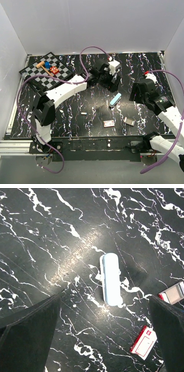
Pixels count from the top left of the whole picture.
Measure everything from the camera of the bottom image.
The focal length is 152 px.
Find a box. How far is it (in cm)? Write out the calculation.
Location: (144, 342)
Edge pixels: (137, 354), (152, 329)
Apparent size = √((152 - 137)² + (354 - 329)²) = 29 px
Actual size ≈ 6.6 cm
Distance = focal length × actual size / apparent size = 152 × 6.6 / 29 = 34.6 cm
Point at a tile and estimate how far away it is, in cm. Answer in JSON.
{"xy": [173, 292], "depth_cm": 37.0}
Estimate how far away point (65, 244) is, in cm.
31.5
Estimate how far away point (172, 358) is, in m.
0.10
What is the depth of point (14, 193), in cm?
29.2
